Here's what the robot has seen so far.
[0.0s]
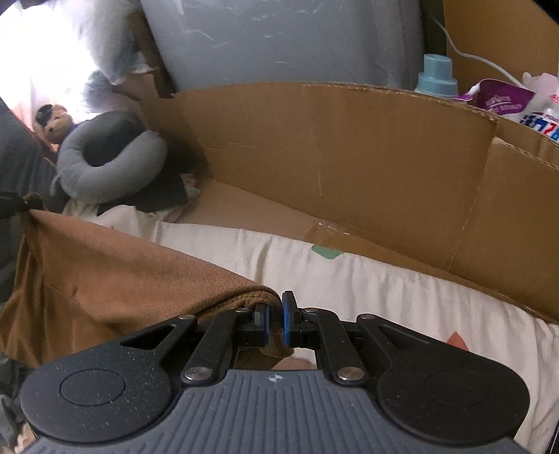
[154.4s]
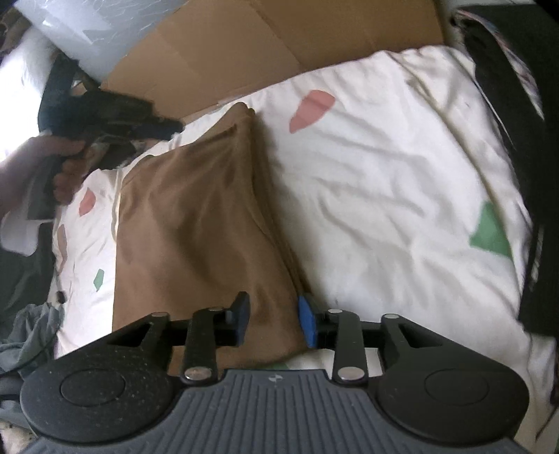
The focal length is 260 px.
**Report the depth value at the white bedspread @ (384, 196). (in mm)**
190 mm

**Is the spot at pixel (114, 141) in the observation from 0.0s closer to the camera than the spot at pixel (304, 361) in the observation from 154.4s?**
No

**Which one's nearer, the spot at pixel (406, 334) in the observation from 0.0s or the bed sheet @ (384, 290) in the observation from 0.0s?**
The spot at pixel (406, 334) in the observation from 0.0s

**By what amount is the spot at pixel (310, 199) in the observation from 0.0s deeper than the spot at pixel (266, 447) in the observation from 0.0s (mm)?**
347 mm

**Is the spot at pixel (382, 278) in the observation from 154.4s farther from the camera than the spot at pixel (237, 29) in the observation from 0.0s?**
No

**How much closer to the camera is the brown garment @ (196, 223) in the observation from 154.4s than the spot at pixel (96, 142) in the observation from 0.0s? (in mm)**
204 mm

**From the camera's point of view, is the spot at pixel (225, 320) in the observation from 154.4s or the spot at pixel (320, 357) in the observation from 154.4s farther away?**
The spot at pixel (320, 357) in the observation from 154.4s

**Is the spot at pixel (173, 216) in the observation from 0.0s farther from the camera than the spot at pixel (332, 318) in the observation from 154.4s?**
Yes

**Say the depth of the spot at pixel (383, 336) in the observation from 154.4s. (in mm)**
83 mm

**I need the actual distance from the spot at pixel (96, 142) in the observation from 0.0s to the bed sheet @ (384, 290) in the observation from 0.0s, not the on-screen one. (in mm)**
641 mm

